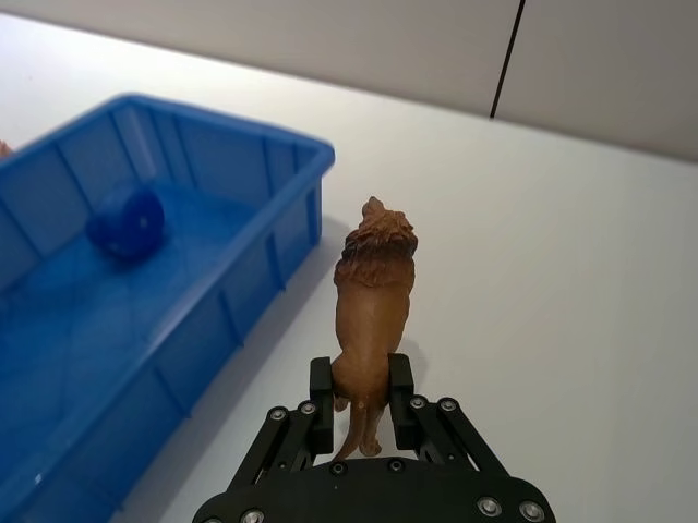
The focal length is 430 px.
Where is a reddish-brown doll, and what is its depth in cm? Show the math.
Position in the image: (376, 278)
Edges: (335, 324), (401, 335)
Size in the image = sqrt((401 - 335)^2 + (335 - 324)^2) = 67 px
Physical size ≈ 2.7 cm
Depth = focal length * physical size / size in the image = 430 * 2.7 / 67 = 17.3 cm
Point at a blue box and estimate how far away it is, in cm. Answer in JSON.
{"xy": [224, 122], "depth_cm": 29.1}
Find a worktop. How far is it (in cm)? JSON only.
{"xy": [567, 274], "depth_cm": 29.6}
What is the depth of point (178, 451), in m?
0.21
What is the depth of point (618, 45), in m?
0.37
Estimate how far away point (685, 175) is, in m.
0.38
